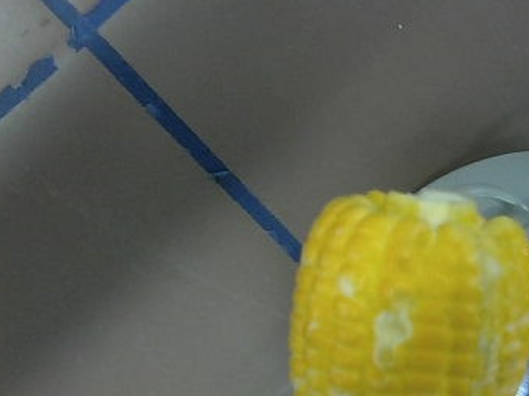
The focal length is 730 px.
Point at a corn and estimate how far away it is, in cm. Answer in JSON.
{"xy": [416, 327], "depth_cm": 13.0}
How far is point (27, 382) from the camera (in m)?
0.419
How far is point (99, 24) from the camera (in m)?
0.372
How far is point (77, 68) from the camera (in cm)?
37.5
